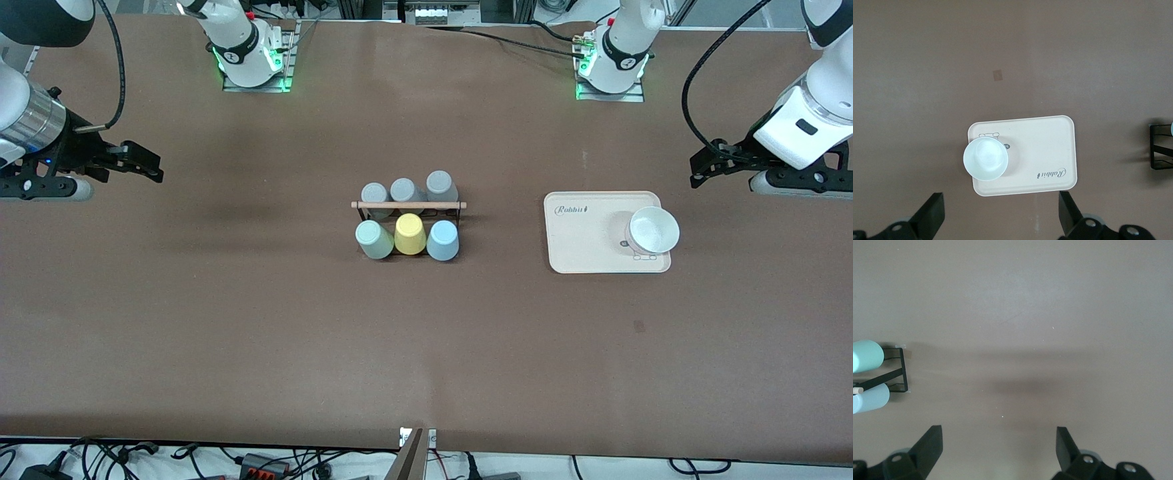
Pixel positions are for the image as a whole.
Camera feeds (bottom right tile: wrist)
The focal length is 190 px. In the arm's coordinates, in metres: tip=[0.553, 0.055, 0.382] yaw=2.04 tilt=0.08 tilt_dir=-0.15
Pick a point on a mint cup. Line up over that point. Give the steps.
Mint cup: at (866, 356)
Going straight down, the gripper lands at: (1015, 357)
Offset right in the picture ≈ -0.320 m
Offset up in the picture ≈ 0.025 m
Picture right, in the arm's axes = (cos(yaw), sin(yaw)) = (cos(2.04), sin(2.04)) = (-0.452, 0.892)
Picture up, in the arm's axes = (-sin(yaw), cos(yaw)) = (-0.892, -0.452)
Move = offset right * picture right + offset up * picture up = -0.320 * (-0.452, 0.892) + 0.025 * (-0.892, -0.452) = (0.122, -0.297) m
Target = tip + move = (0.553, 0.055) + (0.122, -0.297) = (0.675, -0.242) m
Distance to move = sqrt(0.122^2 + (-0.297)^2) = 0.321 m
Lined up to begin with (within 0.02 m)? 0.321 >= 0.02, so no
